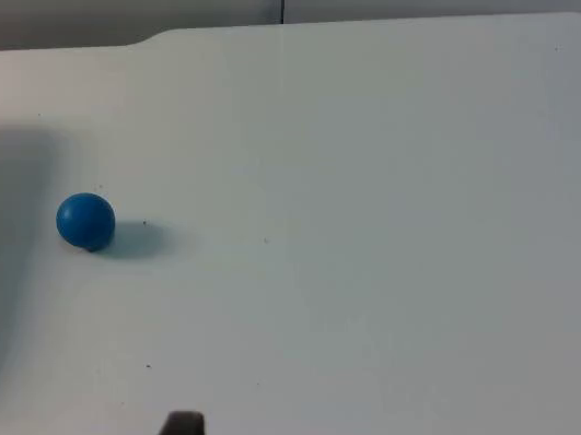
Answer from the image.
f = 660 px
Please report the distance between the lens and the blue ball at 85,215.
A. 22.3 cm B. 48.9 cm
B. 48.9 cm

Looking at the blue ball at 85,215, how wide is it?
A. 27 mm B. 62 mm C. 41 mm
C. 41 mm

